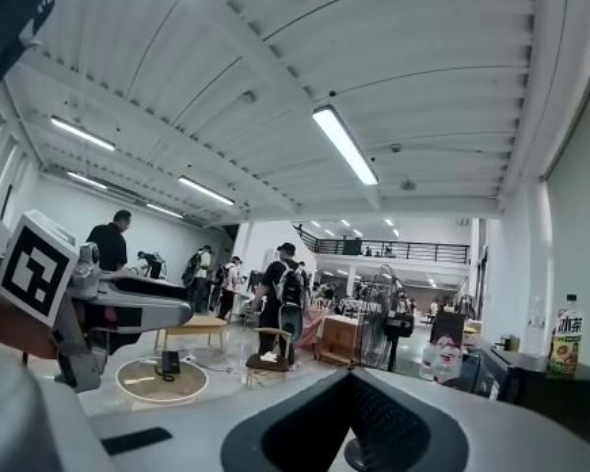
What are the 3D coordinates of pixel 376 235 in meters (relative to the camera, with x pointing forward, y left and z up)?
(4.860, -2.005, 0.056)

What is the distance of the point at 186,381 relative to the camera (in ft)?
3.80

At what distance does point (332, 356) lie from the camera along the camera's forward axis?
2.96m

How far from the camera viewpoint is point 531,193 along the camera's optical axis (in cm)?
117.1

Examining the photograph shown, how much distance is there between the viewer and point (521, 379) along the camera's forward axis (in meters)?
0.22

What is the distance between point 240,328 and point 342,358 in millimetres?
2422

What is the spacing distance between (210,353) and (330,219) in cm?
310.4

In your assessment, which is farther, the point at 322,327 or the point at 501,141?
the point at 322,327

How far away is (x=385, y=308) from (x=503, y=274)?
2214 mm

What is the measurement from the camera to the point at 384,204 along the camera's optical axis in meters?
3.32

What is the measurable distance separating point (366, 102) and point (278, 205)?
112.93 inches

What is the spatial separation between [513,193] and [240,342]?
15.518ft

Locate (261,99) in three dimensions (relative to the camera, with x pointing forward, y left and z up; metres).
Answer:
(2.063, 0.408, 1.415)

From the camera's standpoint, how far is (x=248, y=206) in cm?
521.4

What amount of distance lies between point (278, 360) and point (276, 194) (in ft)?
10.10

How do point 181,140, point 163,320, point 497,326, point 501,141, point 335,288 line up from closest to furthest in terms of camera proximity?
point 163,320
point 501,141
point 497,326
point 181,140
point 335,288

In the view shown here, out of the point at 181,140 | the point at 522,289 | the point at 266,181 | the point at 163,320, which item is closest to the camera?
the point at 163,320

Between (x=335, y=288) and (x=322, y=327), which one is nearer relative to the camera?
(x=322, y=327)

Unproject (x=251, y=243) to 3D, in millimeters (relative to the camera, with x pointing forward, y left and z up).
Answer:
(5133, 1055, -169)

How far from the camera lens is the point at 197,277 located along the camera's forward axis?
523.2cm

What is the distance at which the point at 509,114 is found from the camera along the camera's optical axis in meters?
1.09

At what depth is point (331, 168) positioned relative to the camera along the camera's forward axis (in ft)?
9.78

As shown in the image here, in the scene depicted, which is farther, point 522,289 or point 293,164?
point 293,164
